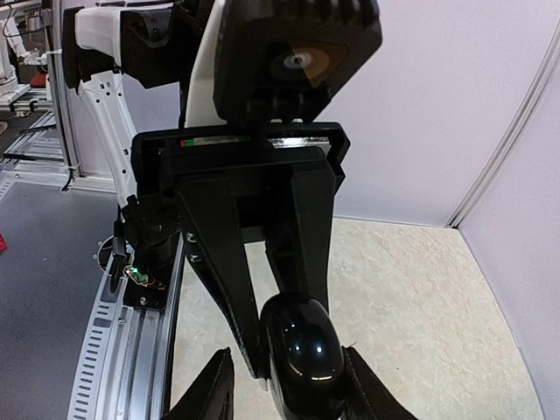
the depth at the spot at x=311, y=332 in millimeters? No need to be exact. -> 82
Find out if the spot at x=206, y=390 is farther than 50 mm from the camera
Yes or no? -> yes
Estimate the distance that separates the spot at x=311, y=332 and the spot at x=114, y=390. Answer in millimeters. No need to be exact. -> 383
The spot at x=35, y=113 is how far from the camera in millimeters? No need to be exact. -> 743
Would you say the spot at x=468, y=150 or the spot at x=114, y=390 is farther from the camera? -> spot at x=468, y=150
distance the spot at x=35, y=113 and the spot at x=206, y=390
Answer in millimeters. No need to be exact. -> 1127
